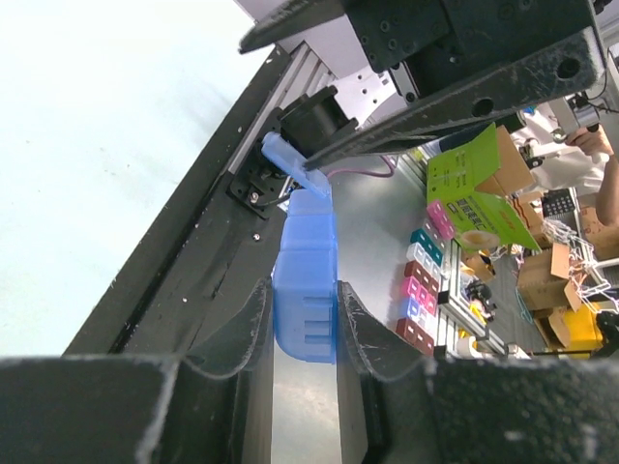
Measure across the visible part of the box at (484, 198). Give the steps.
True size ≈ 25.1 cm
Edges: (457, 148), (510, 243)
Size in the image = √((510 − 457)² + (243 − 148)²) = 109 px
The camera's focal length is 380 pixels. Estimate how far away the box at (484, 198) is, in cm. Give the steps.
Distance from the camera = focal length × true size / size in the image = 380 × 25.1 / 109 = 87.5 cm
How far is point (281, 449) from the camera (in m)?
0.437
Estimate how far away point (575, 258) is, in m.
3.801
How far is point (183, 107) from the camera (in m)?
0.494
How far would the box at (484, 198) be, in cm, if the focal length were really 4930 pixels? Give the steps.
Distance from the camera = focal length × true size / size in the image = 4930 × 25.1 / 109 = 1135.3 cm
